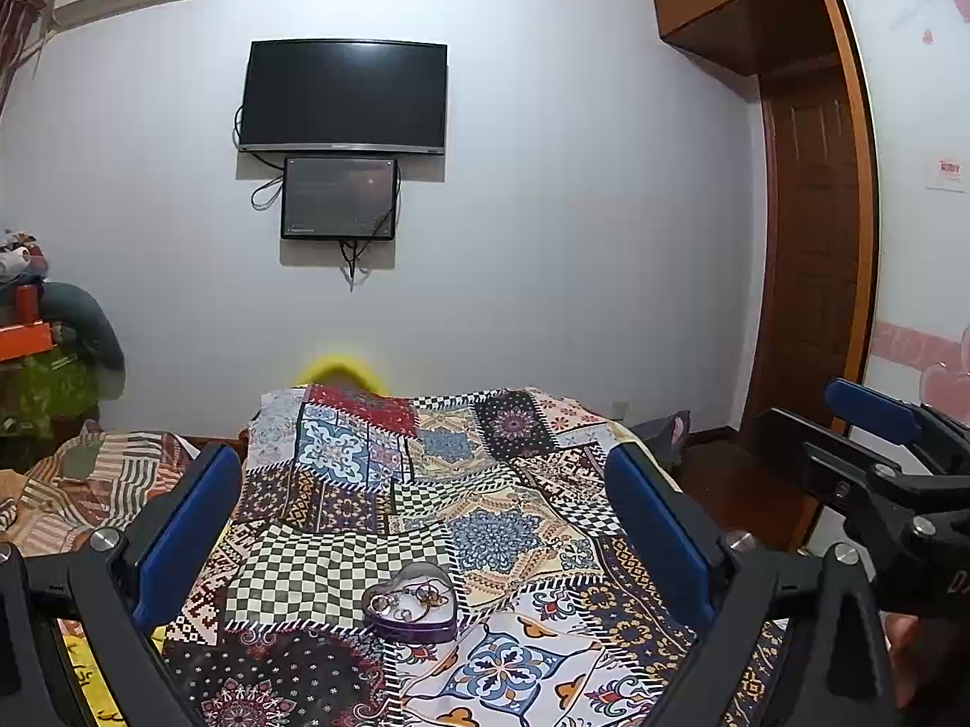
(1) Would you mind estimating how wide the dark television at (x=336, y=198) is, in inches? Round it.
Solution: approximately 15 inches
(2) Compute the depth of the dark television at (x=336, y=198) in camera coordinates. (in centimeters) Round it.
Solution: approximately 144 centimeters
